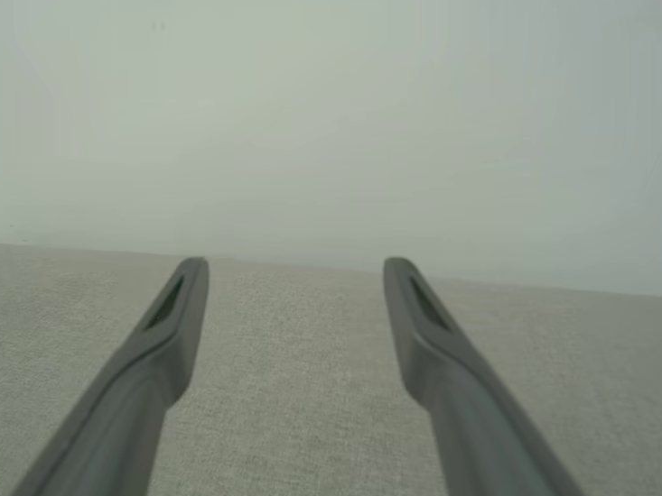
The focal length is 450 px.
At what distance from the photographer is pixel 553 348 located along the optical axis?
34.3 centimetres

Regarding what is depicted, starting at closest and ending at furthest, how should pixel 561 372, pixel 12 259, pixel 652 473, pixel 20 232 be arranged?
1. pixel 652 473
2. pixel 561 372
3. pixel 12 259
4. pixel 20 232

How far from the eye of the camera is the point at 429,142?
1.874 feet

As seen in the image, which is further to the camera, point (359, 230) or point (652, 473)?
point (359, 230)

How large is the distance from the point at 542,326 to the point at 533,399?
9.7cm

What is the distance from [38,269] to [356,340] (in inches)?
14.30

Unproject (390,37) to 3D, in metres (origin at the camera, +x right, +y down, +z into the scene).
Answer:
(0.070, -0.252, 0.529)

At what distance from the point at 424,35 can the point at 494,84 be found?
101mm

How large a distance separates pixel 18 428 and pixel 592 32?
64.1cm

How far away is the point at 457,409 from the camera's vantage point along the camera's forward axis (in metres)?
0.073

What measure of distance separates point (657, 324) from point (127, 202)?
2.247 ft

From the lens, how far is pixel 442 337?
84 millimetres

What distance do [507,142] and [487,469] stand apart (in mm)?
554

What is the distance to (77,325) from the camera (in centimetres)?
34.9

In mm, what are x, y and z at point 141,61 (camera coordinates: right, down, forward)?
(-266, -263, 590)

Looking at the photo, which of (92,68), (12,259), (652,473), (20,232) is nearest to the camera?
(652,473)

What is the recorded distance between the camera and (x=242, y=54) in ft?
1.848

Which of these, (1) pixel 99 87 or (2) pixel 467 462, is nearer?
(2) pixel 467 462

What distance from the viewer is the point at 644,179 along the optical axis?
0.551 metres

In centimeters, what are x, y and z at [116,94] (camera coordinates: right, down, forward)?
(-31.5, -22.7, 61.4)

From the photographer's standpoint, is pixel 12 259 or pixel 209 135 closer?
pixel 12 259

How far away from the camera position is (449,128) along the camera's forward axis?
56.1cm

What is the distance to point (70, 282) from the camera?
1.371 feet
